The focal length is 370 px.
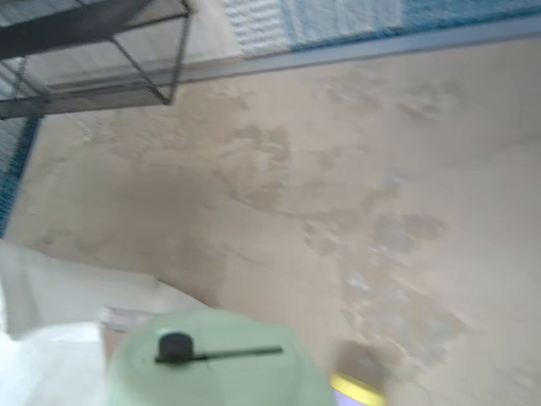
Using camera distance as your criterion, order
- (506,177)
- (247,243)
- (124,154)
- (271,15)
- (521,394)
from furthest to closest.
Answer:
(124,154) → (271,15) → (247,243) → (506,177) → (521,394)

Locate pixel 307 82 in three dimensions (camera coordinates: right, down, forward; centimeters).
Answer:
(3.8, -13.2, 48.1)

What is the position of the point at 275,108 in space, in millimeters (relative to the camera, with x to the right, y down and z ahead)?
(0, -106, 483)

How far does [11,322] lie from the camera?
0.205 m

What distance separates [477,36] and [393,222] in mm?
203

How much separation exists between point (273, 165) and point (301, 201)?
5.6 centimetres

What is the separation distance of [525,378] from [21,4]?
2.298ft

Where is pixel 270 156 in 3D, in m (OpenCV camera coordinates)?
(-0.005, -0.049, 0.460)

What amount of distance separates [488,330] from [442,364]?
0.044 m

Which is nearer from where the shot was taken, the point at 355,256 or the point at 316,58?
the point at 355,256

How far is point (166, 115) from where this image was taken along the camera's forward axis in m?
0.541

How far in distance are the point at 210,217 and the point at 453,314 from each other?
263 mm

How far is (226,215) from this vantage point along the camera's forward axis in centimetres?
44.8

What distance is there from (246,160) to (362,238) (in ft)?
0.539

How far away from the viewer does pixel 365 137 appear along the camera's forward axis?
43.3 cm

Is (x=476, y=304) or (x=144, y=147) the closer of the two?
(x=476, y=304)

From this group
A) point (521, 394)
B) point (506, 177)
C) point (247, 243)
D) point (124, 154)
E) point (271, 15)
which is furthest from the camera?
point (124, 154)

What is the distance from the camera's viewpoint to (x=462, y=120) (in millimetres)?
410

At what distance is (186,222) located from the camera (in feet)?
1.514

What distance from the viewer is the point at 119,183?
1.715ft

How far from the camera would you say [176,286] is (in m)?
0.431

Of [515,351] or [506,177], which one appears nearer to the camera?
[515,351]

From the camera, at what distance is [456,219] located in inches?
14.79
